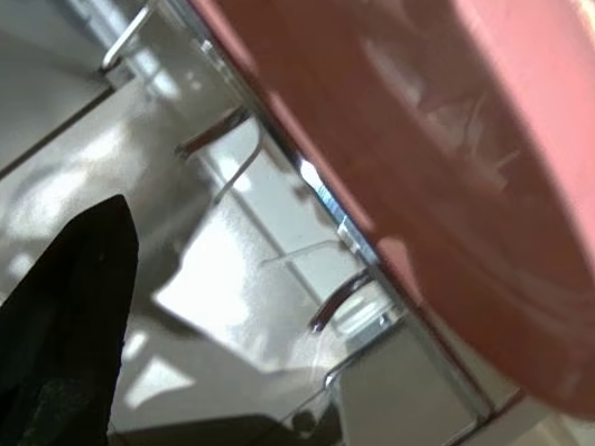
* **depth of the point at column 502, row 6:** 4 inches
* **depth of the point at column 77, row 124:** 31 inches
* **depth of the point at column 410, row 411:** 11 inches
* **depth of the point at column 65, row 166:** 32 inches
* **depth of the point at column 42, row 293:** 4 inches
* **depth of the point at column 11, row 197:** 32 inches
